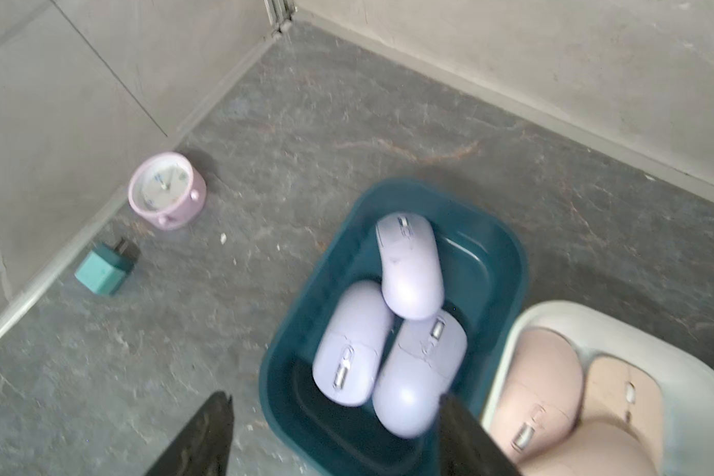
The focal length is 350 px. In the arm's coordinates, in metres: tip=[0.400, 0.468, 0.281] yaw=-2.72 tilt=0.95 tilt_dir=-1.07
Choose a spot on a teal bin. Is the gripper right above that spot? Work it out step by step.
Teal bin: at (382, 470)
Where the gripper would land: (369, 407)
Offset right in the image ≈ 0.010 m
Offset up in the image ≈ -0.045 m
Image right, in the arm's axes = (cos(yaw), sin(yaw)) = (cos(-2.72), sin(-2.72)) = (-0.912, -0.409)
Image up, in the arm's axes = (-sin(yaw), cos(yaw)) = (0.409, -0.912)
Move = offset right × image right + offset up × image up = 0.010 × (-0.912, -0.409) + (-0.045) × (0.409, -0.912) = (-0.028, 0.037) m
Target = tip + move = (0.400, 0.468) + (-0.028, 0.037) = (0.372, 0.505) m
Distance to move = √((-0.028)² + 0.037²) = 0.046 m
Lined up (within 0.02 m)? 0.046 ≥ 0.02, so no
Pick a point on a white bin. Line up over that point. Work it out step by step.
White bin: at (712, 454)
Where the gripper would land: (369, 407)
Offset right in the image ≈ 0.248 m
Offset up in the image ≈ -0.026 m
Image right, in the arm's axes = (cos(yaw), sin(yaw)) = (cos(-2.72), sin(-2.72)) = (-0.912, -0.409)
Image up, in the arm's axes = (-sin(yaw), cos(yaw)) = (0.409, -0.912)
Move = offset right × image right + offset up × image up = 0.248 × (-0.912, -0.409) + (-0.026) × (0.409, -0.912) = (-0.237, -0.078) m
Target = tip + move = (0.400, 0.468) + (-0.237, -0.078) = (0.163, 0.390) m
Distance to move = √((-0.237)² + (-0.078)²) = 0.250 m
Lined up already (within 0.02 m)? 0.250 ≥ 0.02, so no
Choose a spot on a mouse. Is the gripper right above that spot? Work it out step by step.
Mouse: at (424, 360)
Where the gripper would land: (369, 407)
Offset right in the image ≈ 0.050 m
Offset up in the image ≈ 0.033 m
Image right, in the arm's axes = (cos(yaw), sin(yaw)) = (cos(-2.72), sin(-2.72)) = (-0.912, -0.409)
Image up, in the arm's axes = (-sin(yaw), cos(yaw)) = (0.409, -0.912)
Move = offset right × image right + offset up × image up = 0.050 × (-0.912, -0.409) + 0.033 × (0.409, -0.912) = (-0.032, -0.051) m
Target = tip + move = (0.400, 0.468) + (-0.032, -0.051) = (0.368, 0.417) m
Distance to move = √((-0.032)² + (-0.051)²) = 0.060 m
Lined up (within 0.02 m)? 0.060 ≥ 0.02, so no
